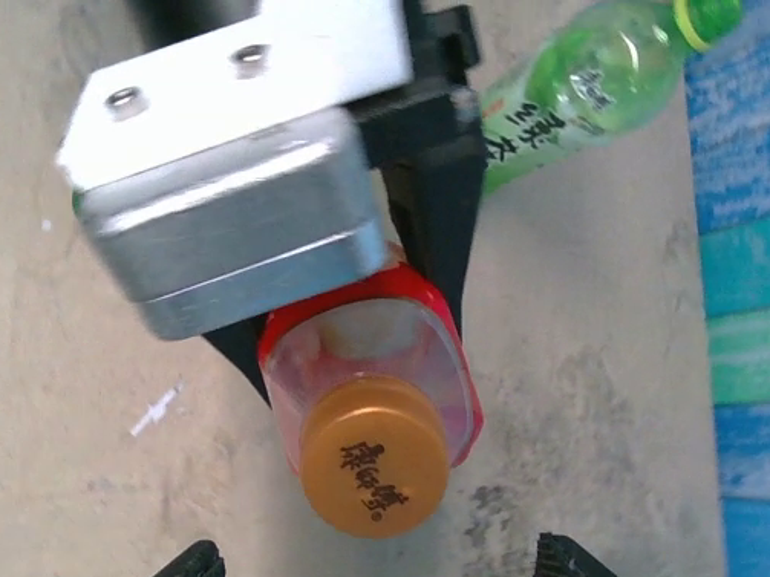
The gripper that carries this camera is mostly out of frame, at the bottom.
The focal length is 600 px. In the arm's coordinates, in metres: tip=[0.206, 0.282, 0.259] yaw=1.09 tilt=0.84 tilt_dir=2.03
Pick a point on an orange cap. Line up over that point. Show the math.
Orange cap: pixel (374, 444)
Where the gripper would land: (110, 497)
Error right in the picture ≈ 0.013 m
Error up in the picture ≈ 0.021 m
Picture right, in the arm's axes = (cos(yaw), sin(yaw)) = (cos(1.09), sin(1.09)) = (0.462, 0.887)
Picture up, in the arm's axes = (-sin(yaw), cos(yaw)) = (-0.887, 0.462)
Move = error right × picture right + error up × picture up = 0.013 × (0.462, 0.887) + 0.021 × (-0.887, 0.462) = (-0.013, 0.021) m
New position = tip + move = (0.206, 0.282) + (-0.013, 0.021) = (0.193, 0.303) m
Length of the move = √((-0.013)² + 0.021²) = 0.025 m
Lined up before the move (within 0.02 m)? 0.025 ≥ 0.02, so no
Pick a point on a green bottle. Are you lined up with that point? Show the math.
Green bottle: pixel (605, 75)
Where the gripper would land: (110, 497)
Error right in the picture ≈ 0.188 m
Error up in the picture ≈ 0.206 m
Picture right, in the arm's axes = (cos(yaw), sin(yaw)) = (cos(1.09), sin(1.09)) = (0.462, 0.887)
Picture up, in the arm's axes = (-sin(yaw), cos(yaw)) = (-0.887, 0.462)
Move = error right × picture right + error up × picture up = 0.188 × (0.462, 0.887) + 0.206 × (-0.887, 0.462) = (-0.096, 0.262) m
New position = tip + move = (0.206, 0.282) + (-0.096, 0.262) = (0.110, 0.544) m
Length of the move = √((-0.096)² + 0.262²) = 0.279 m
Lined up (within 0.02 m)? 0.279 ≥ 0.02, so no
